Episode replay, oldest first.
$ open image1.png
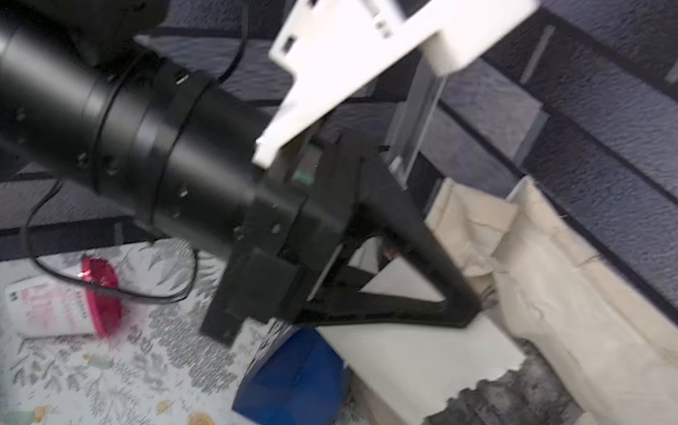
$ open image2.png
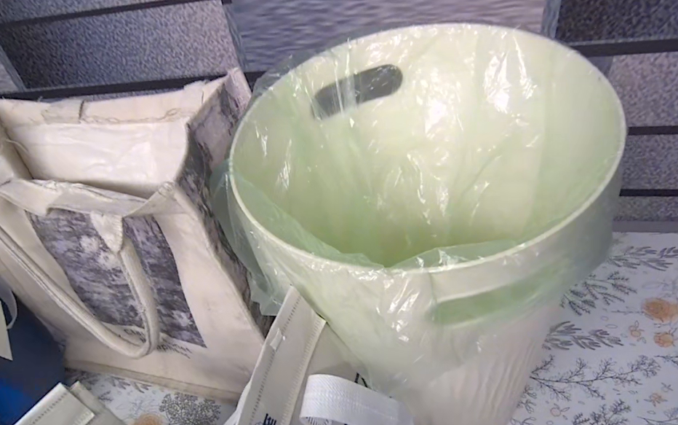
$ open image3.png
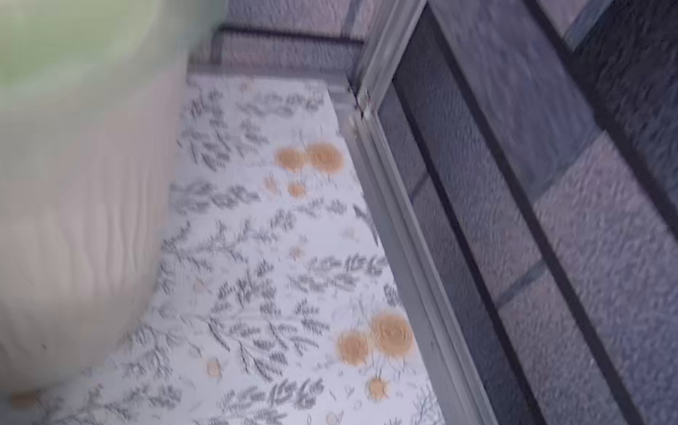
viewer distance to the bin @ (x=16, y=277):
20.7 centimeters.
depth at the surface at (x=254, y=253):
43.5 centimeters.
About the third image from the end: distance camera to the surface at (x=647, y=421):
44.3 centimeters.
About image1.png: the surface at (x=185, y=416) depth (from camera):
53.5 centimeters.
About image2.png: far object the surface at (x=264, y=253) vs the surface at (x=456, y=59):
The surface at (x=456, y=59).
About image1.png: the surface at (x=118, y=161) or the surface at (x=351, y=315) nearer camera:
The surface at (x=118, y=161).
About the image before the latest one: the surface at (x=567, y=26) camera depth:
57.1 centimeters.
